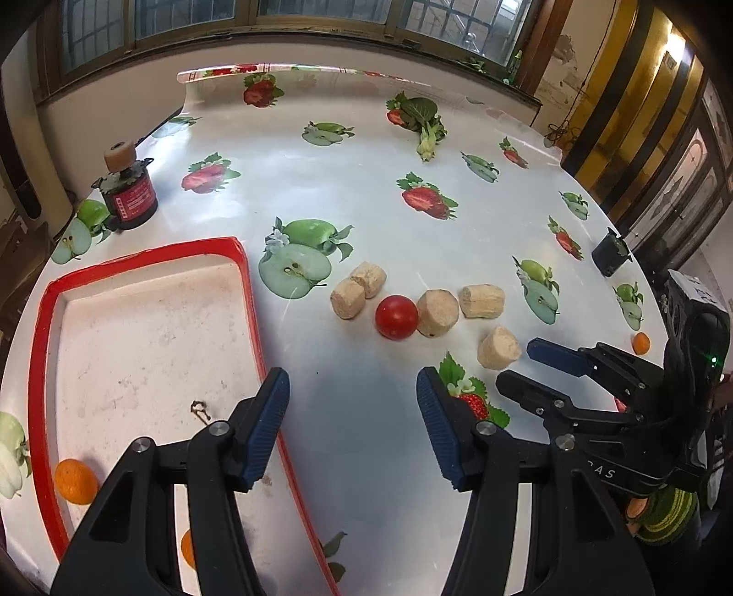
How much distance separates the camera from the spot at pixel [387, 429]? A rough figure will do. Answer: 18 cm
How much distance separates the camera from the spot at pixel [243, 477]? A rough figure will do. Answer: 6 cm
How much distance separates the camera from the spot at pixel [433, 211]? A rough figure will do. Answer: 31 cm
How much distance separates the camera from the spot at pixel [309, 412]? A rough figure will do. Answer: 17 cm
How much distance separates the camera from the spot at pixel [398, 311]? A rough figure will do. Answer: 20 cm
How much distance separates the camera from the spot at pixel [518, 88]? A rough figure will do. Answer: 86 cm
